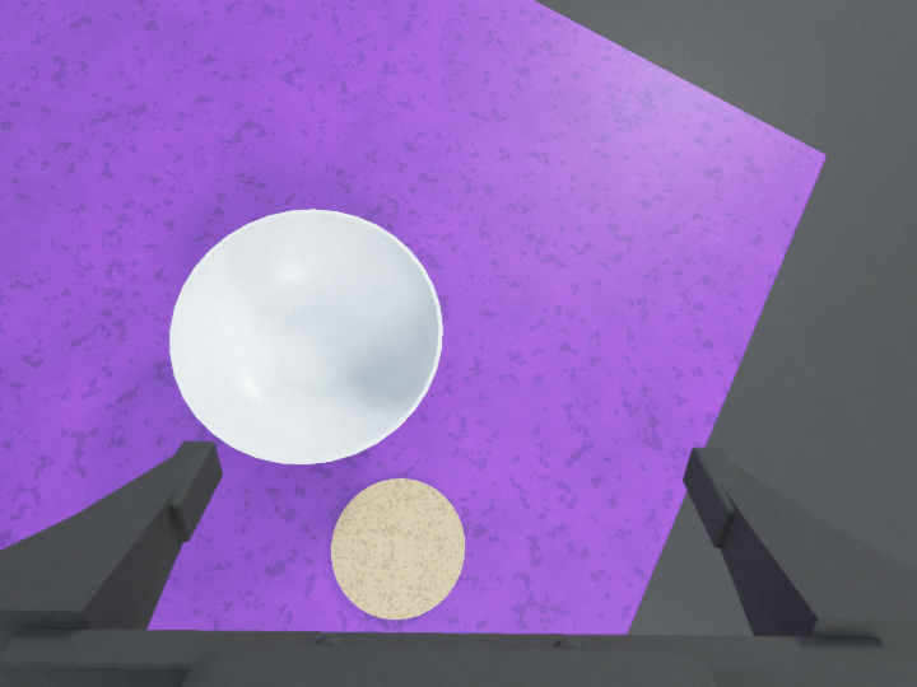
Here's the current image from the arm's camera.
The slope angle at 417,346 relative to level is 52 deg.
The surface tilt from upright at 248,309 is 52 deg.
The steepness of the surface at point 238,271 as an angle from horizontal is 57 deg.
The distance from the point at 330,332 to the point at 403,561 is 193 millimeters.
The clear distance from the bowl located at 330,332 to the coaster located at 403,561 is 44 millimeters.
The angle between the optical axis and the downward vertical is 17 deg.
